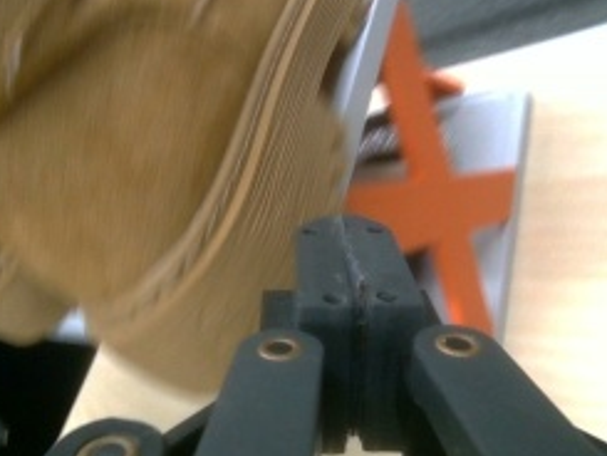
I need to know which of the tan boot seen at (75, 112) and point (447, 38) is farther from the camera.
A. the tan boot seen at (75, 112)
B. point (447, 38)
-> B. point (447, 38)
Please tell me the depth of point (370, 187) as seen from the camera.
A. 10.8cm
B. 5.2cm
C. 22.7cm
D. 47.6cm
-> C. 22.7cm
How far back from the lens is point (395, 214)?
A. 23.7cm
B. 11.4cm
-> A. 23.7cm
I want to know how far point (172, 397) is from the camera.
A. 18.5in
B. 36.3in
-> A. 18.5in
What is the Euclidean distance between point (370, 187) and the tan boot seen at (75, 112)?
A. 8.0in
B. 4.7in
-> B. 4.7in
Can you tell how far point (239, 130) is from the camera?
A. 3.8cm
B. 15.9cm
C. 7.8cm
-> B. 15.9cm
